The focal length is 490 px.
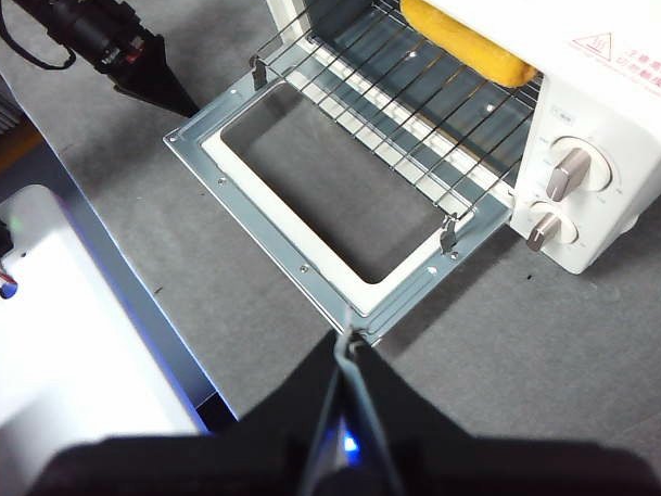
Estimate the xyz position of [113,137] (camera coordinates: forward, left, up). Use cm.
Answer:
(55.2, 24.0, 12.3)

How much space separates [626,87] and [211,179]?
0.35 m

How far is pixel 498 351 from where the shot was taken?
0.38 meters

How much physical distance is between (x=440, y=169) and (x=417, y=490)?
382 millimetres

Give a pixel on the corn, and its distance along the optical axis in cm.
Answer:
[467, 40], 36.9 cm

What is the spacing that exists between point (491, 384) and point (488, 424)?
30 millimetres

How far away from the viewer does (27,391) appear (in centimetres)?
44.8

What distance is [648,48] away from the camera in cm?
22.6

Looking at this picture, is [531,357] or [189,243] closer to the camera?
[531,357]

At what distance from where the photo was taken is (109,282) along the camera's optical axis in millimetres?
485

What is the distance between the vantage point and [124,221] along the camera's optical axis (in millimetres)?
504

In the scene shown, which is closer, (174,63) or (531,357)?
(531,357)

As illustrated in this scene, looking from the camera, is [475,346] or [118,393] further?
[118,393]

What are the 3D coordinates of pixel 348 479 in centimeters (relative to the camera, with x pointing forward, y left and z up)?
(9.8, -0.4, -4.6)

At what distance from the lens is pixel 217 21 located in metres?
0.59

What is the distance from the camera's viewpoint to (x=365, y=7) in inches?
20.23

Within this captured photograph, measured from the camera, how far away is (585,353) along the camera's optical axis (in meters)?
0.37

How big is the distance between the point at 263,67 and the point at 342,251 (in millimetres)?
204
